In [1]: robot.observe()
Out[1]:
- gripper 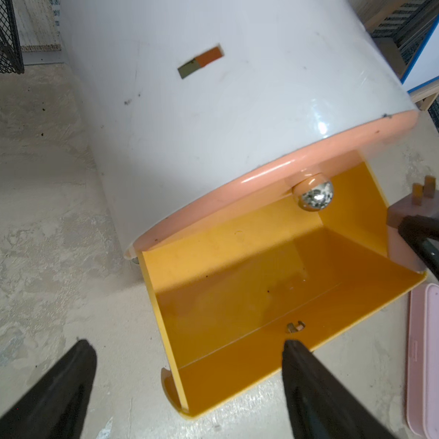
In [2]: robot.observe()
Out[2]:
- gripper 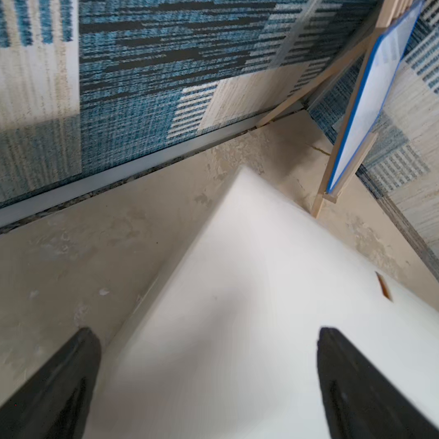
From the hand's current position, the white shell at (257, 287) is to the right.
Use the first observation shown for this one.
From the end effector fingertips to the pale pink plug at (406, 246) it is 187 millimetres.
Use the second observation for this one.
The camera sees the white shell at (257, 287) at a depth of 119 millimetres.
